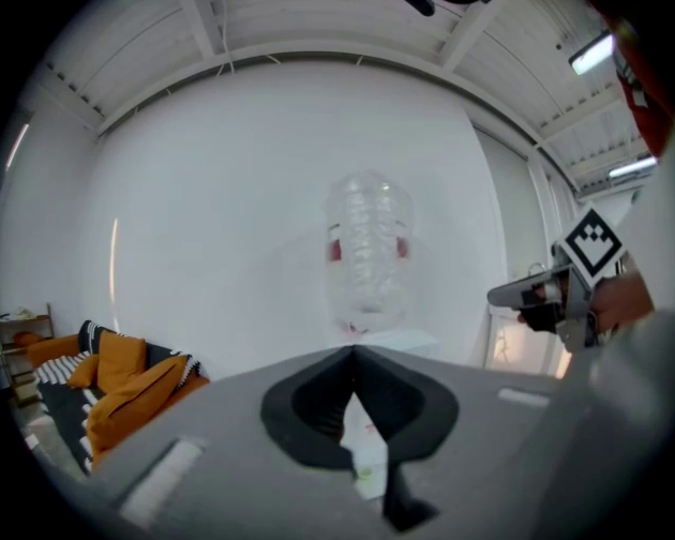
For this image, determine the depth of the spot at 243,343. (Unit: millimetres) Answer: 689 millimetres
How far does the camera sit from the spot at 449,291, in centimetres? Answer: 79.6 centimetres
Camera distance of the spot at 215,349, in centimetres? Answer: 67.4 centimetres
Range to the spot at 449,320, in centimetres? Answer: 79.2 centimetres
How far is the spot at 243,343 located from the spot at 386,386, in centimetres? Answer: 83.4 centimetres
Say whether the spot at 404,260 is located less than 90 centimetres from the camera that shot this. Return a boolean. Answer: true
